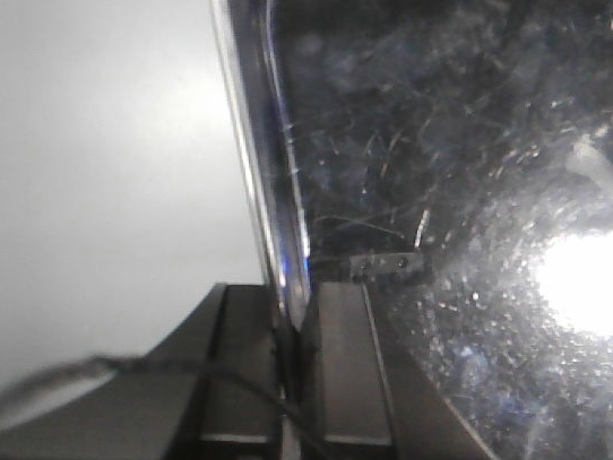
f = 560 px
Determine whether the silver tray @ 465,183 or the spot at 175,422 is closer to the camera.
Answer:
The spot at 175,422 is closest.
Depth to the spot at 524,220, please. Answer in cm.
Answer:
17.1 centimetres.
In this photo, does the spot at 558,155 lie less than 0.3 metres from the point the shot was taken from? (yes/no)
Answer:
Yes
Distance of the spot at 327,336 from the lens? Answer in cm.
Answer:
Maybe 9.9 centimetres.
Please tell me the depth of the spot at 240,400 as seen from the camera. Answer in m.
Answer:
Close to 0.083 metres.
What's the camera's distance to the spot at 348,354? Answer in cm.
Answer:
Roughly 9.4 centimetres.
